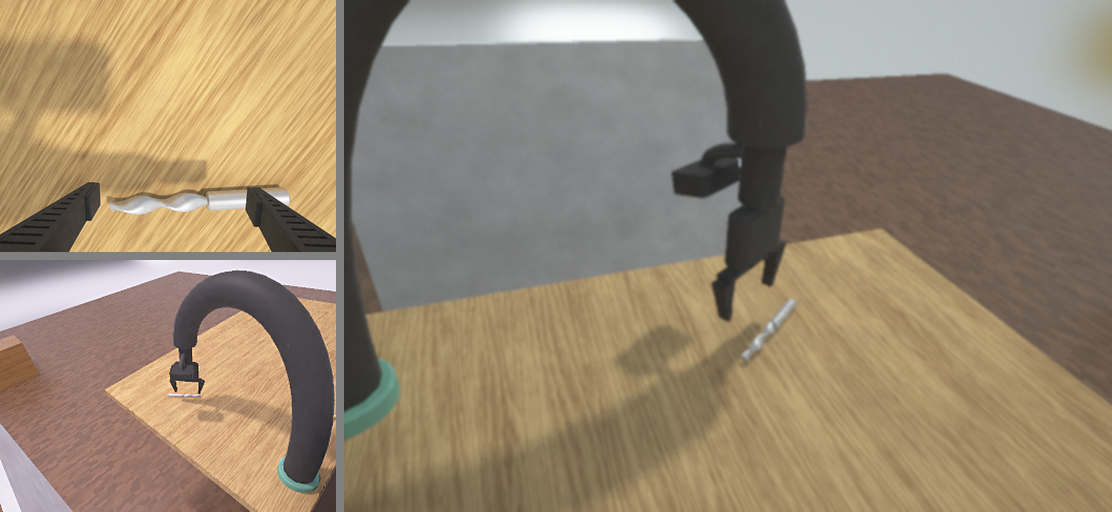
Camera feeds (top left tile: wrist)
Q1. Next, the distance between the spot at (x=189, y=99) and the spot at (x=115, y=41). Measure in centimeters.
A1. 5.9 cm.

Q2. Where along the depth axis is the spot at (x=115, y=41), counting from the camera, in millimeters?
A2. 148 mm.

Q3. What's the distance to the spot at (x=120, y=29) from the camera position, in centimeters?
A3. 14.7 cm.

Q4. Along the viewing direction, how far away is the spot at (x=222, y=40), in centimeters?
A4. 14.6 cm.

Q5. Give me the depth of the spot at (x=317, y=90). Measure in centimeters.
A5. 14.9 cm.

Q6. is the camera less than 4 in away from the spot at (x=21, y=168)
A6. Nope.

